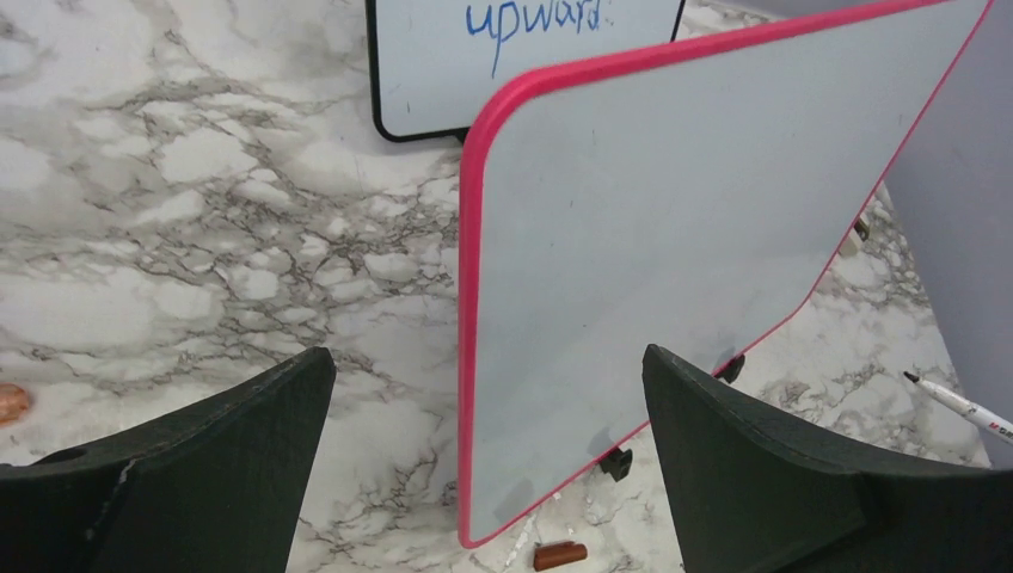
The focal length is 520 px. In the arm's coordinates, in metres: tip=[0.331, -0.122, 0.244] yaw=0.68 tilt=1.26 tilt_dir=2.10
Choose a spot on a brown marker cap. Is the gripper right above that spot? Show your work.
Brown marker cap: pixel (568, 548)
Where the gripper would land: (357, 429)
Offset right in the picture ≈ 0.156 m
Offset up in the picture ≈ -0.080 m
Picture right, in the arm's axes = (cos(yaw), sin(yaw)) = (cos(0.68), sin(0.68)) = (0.778, 0.629)
Picture up, in the arm's axes = (-sin(yaw), cos(yaw)) = (-0.629, 0.778)
Move = offset right · picture right + offset up · picture up = 0.156 · (0.778, 0.629) + (-0.080) · (-0.629, 0.778) = (0.172, 0.036) m
New position = tip + move = (0.331, -0.122) + (0.172, 0.036) = (0.503, -0.086) m
Distance to move = √(0.172² + 0.036²) = 0.176 m
Lined up (within 0.02 m)? 0.176 ≥ 0.02, so no
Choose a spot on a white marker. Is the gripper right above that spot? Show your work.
White marker: pixel (972, 412)
Where the gripper would land: (357, 429)
Offset right in the picture ≈ 0.278 m
Offset up in the picture ≈ -0.002 m
Picture right, in the arm's axes = (cos(yaw), sin(yaw)) = (cos(0.68), sin(0.68)) = (0.778, 0.629)
Picture up, in the arm's axes = (-sin(yaw), cos(yaw)) = (-0.629, 0.778)
Move = offset right · picture right + offset up · picture up = 0.278 · (0.778, 0.629) + (-0.002) · (-0.629, 0.778) = (0.218, 0.173) m
New position = tip + move = (0.331, -0.122) + (0.218, 0.173) = (0.549, 0.051) m
Distance to move = √(0.218² + 0.173²) = 0.278 m
Lined up (within 0.02 m)? 0.278 ≥ 0.02, so no
